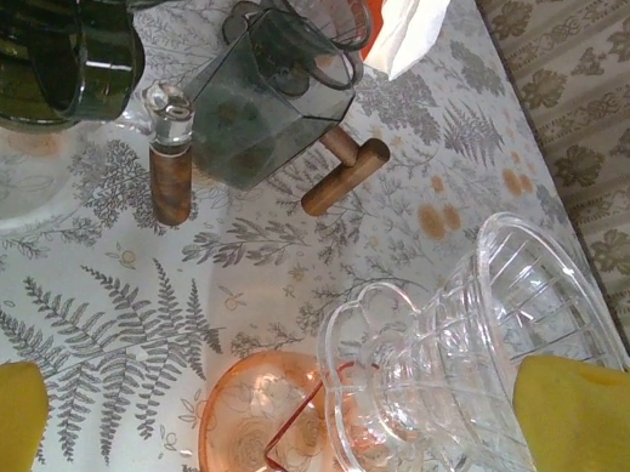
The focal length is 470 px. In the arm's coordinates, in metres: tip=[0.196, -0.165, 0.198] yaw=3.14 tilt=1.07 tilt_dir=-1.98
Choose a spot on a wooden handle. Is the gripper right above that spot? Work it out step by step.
Wooden handle: pixel (342, 180)
Going straight down, the gripper lands at: (56, 427)
Error right in the image ≈ 0.145 m
Error up in the image ≈ 0.155 m
Image right, in the arm's axes = (cos(yaw), sin(yaw)) = (cos(3.14), sin(3.14)) = (-1.000, 0.002)
Image up, in the arm's axes = (-sin(yaw), cos(yaw)) = (-0.002, -1.000)
Move = error right · image right + error up · image up = 0.145 · (-1.000, 0.002) + 0.155 · (-0.002, -1.000) = (-0.145, -0.155) m
Goal = tip + move = (0.196, -0.165) + (-0.145, -0.155) = (0.051, -0.320) m
Distance to move = √((-0.145)² + (-0.155)²) = 0.212 m
Lined up (within 0.02 m)? 0.212 ≥ 0.02, so no
